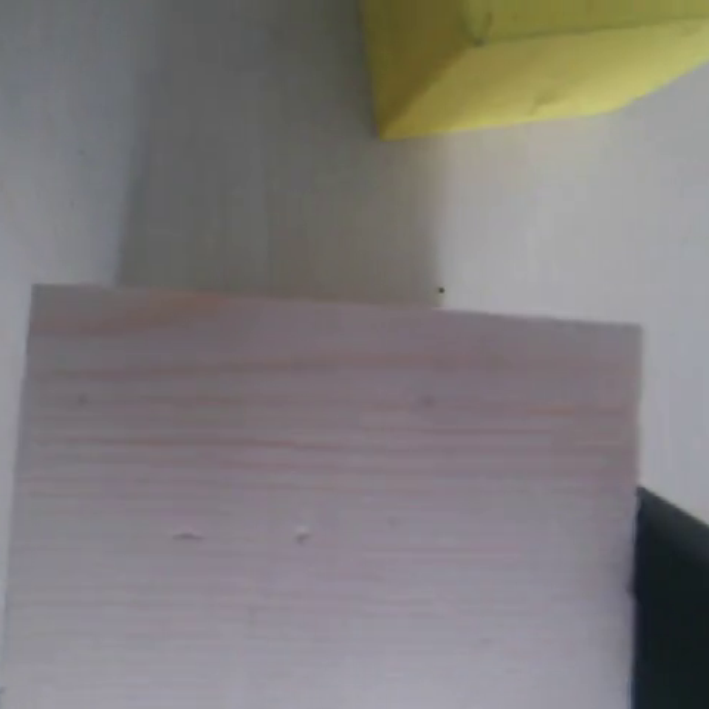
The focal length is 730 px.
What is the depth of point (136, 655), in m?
0.094
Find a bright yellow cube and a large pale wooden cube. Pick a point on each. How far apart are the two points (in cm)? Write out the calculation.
Bright yellow cube: pixel (533, 61), depth ≈ 13.0 cm
Large pale wooden cube: pixel (327, 445), depth ≈ 9.7 cm
Offset across the image ≈ 7.4 cm
Depth offset = 13.0 − 9.7 = 3.3 cm
Straight-line distance = √(offset across the image² + depth offset²) = √(7.4² + 3.3²) = 8.1 cm
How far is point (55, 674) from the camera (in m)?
0.093
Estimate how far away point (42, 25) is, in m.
0.172
